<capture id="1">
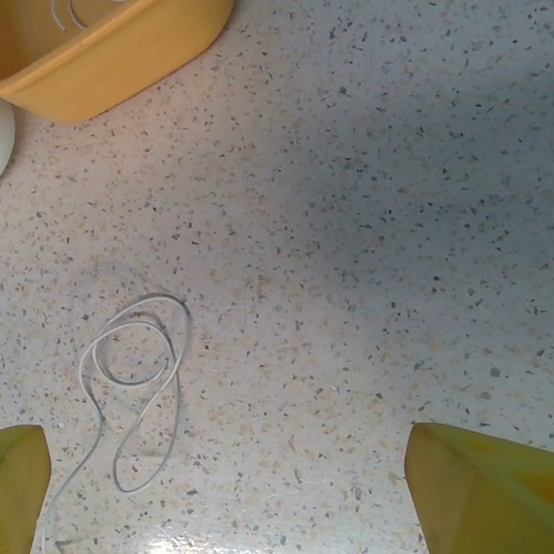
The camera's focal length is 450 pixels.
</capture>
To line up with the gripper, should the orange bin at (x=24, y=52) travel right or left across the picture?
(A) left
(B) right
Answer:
B
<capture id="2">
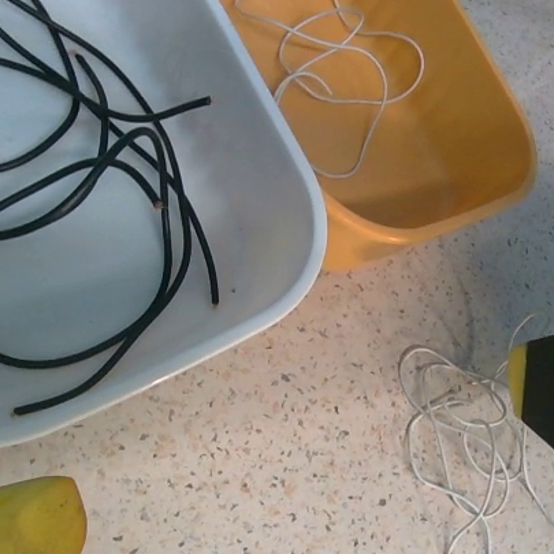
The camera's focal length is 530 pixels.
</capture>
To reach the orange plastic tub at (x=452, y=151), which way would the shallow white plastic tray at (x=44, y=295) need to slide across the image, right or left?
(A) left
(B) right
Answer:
B
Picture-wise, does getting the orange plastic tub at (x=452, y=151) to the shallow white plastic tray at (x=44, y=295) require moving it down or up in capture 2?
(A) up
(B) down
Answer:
B
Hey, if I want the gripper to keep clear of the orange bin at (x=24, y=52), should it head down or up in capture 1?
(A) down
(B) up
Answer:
A
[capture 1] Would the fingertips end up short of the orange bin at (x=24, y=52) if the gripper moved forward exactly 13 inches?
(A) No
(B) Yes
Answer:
A
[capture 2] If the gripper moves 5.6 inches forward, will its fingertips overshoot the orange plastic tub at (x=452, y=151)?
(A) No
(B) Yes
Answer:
A
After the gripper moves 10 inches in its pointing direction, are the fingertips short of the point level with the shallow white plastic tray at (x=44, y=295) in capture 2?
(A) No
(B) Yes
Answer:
A
